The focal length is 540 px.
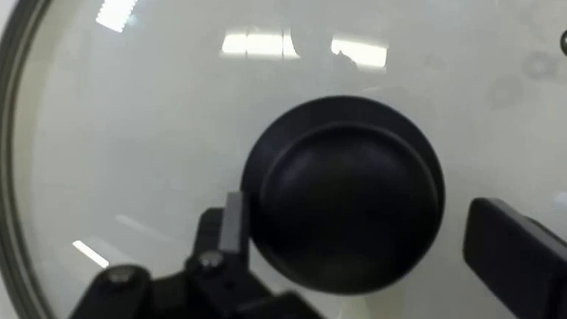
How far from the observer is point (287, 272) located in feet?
0.524

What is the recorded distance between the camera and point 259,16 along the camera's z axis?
19.1cm

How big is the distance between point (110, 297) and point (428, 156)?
0.096 m

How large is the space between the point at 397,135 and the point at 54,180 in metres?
0.129

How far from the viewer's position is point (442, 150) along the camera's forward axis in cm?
19.5

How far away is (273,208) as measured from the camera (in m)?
0.155

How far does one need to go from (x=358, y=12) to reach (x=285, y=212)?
0.259 ft

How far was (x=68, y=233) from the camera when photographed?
20.4 centimetres

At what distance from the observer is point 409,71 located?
0.629 ft

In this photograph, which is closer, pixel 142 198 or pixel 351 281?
pixel 351 281

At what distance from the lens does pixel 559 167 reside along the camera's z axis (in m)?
0.194

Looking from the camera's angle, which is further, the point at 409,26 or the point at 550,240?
the point at 409,26

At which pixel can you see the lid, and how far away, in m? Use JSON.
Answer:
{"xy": [141, 115], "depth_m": 0.198}

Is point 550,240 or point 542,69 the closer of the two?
point 550,240

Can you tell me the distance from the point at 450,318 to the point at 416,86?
0.086 meters

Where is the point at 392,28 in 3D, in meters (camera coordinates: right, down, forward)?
(0.038, -0.045, 0.190)

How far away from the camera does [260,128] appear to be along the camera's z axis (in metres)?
0.196

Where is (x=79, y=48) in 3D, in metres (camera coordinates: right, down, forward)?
(-0.074, -0.041, 0.195)
